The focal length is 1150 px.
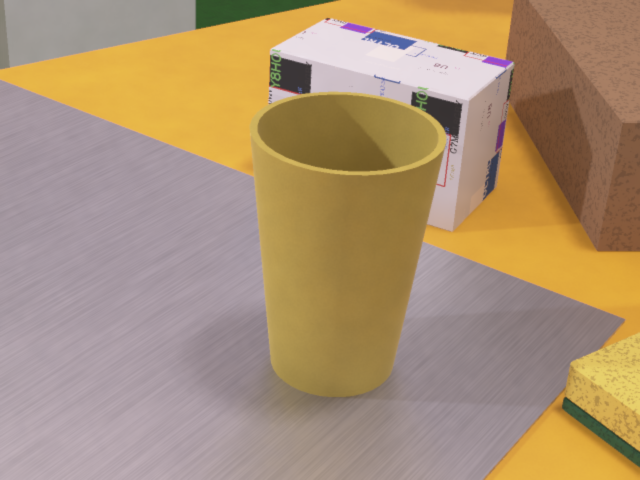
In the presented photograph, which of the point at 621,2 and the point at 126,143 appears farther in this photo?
the point at 621,2

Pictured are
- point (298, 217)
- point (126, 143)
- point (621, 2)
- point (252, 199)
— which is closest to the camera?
point (298, 217)

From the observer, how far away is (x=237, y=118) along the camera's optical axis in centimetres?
71.7

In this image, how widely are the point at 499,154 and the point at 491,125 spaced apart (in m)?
0.033

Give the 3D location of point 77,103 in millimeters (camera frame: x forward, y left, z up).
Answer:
(724, 153, 86)

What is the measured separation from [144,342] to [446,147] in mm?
188

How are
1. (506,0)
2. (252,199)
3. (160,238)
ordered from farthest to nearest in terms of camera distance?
(506,0), (252,199), (160,238)

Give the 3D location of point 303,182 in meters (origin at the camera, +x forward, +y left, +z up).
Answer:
(0.418, 0.006, 0.021)

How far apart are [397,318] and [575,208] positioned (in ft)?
0.657

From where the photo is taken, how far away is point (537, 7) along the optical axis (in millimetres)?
703

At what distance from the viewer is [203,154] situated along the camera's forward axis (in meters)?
0.671

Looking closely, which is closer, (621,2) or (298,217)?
(298,217)

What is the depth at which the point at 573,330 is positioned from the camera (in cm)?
52.9

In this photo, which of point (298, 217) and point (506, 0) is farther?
point (506, 0)

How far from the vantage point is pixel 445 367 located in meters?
0.499

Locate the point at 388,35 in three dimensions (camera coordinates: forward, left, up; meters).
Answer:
(0.640, -0.038, 0.114)

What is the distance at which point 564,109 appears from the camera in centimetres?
64.7

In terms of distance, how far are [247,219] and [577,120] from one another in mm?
188

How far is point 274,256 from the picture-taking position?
45.0cm

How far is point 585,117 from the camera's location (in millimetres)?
612

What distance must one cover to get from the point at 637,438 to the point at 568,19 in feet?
1.048

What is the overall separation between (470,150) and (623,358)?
16.1 centimetres

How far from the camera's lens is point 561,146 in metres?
0.653
